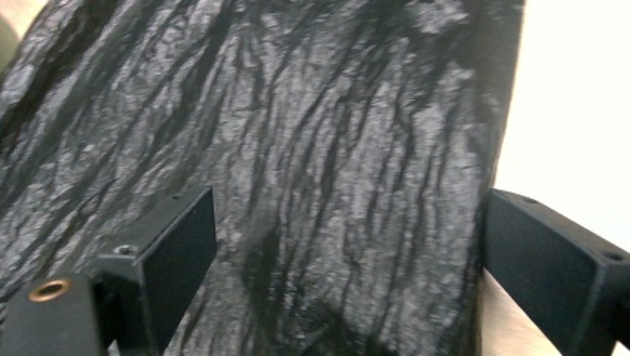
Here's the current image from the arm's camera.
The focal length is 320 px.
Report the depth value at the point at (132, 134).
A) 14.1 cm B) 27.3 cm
A) 14.1 cm
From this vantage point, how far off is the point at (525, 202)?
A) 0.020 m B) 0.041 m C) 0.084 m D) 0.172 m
C) 0.084 m
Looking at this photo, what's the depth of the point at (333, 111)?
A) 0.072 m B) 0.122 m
B) 0.122 m
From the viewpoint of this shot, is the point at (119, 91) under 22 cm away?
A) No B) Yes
B) Yes
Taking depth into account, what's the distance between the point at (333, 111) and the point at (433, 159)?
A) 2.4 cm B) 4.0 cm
B) 4.0 cm
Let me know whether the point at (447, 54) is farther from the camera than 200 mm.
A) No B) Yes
A) No
